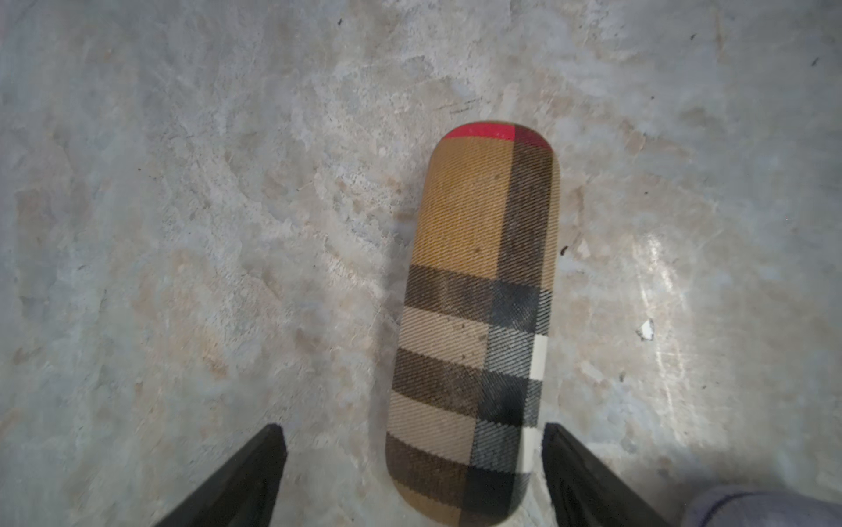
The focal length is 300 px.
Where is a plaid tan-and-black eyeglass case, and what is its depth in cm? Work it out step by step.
Position in the image: (474, 319)
Edge pixels: (402, 317), (549, 331)
Size in pixels = √((549 - 402)² + (331 - 317)²) = 148 px
Physical size ≈ 5.9 cm
Depth = focal length · physical size / size in pixels = 300 · 5.9 / 148 = 12.0 cm
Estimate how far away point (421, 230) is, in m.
0.131
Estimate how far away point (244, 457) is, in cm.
7.3
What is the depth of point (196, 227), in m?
0.202
